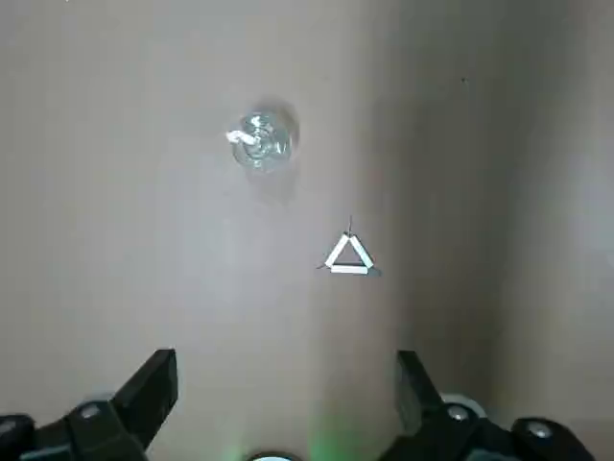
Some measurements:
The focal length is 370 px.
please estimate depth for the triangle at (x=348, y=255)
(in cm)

Maybe 57.7 cm.

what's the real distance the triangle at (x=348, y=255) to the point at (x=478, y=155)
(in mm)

The distance is about 238 mm.

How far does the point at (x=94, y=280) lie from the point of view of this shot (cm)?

It's 59.5 cm away.

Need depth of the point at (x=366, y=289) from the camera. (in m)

About 0.591 m from the camera.

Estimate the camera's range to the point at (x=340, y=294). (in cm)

It's about 59.4 cm away.

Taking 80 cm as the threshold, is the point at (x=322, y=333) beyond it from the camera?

No.

